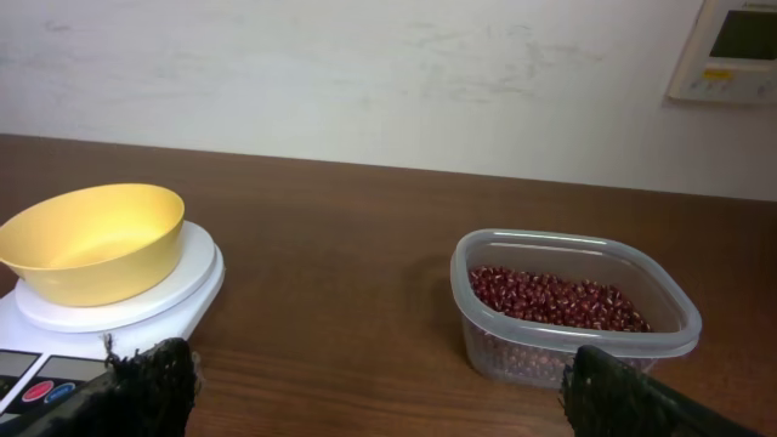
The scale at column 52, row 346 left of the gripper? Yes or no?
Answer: yes
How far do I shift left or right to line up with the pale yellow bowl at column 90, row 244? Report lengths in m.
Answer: left by 0.252 m
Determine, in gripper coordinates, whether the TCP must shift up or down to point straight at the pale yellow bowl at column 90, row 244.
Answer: down
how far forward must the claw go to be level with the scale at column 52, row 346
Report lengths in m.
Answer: 0.134 m
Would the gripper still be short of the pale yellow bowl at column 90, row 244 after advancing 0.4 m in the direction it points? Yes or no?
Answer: no
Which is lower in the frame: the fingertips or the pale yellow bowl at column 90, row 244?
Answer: the fingertips
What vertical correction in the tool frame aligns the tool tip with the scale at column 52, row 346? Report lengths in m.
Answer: down by 0.121 m
